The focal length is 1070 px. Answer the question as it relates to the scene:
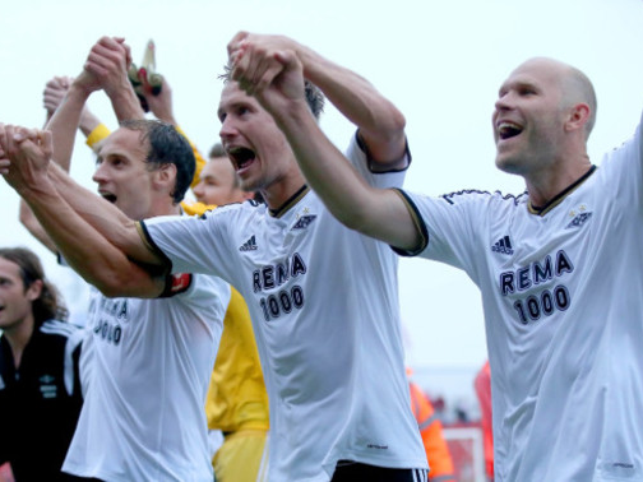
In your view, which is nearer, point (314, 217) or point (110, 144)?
point (314, 217)

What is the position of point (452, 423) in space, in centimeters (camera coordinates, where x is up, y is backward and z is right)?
(-343, -2014, 245)

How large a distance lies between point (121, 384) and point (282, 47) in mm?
2290

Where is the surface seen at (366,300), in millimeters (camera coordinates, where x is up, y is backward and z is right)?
(-225, -4060, 171)

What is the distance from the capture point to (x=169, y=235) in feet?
15.2

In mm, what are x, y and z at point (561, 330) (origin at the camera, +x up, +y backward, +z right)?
(-304, -3642, 813)

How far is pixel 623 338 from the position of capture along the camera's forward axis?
3529 millimetres

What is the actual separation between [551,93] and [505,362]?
101cm

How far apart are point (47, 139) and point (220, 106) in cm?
72

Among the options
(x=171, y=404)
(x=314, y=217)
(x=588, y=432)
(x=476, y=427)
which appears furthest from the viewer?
(x=476, y=427)

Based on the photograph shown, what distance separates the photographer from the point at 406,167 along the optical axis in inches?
160

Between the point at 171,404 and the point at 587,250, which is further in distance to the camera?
the point at 171,404

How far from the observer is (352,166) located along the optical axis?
151 inches

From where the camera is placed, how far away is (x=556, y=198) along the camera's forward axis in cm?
392

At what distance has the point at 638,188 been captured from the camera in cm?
360

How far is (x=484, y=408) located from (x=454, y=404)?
37.1ft

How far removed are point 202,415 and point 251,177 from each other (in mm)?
1621

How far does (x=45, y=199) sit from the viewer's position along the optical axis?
14.3 feet

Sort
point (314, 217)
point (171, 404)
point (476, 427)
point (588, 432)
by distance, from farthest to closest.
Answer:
point (476, 427) > point (171, 404) > point (314, 217) > point (588, 432)

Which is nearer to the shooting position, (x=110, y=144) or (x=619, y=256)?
(x=619, y=256)

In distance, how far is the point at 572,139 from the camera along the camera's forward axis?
399cm

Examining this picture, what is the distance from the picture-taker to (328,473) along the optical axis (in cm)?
388

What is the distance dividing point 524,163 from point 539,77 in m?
0.36
